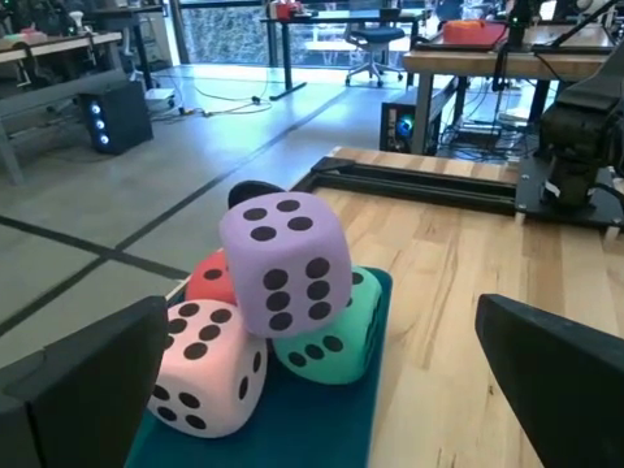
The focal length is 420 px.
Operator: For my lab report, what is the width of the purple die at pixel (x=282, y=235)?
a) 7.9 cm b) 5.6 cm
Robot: a
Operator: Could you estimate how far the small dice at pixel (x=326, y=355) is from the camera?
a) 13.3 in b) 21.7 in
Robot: a
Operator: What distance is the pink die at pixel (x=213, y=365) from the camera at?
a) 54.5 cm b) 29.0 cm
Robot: b
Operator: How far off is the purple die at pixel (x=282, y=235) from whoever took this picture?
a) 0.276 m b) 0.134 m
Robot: a
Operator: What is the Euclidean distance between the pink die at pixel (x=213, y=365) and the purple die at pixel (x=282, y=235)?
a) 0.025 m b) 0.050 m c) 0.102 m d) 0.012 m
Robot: c
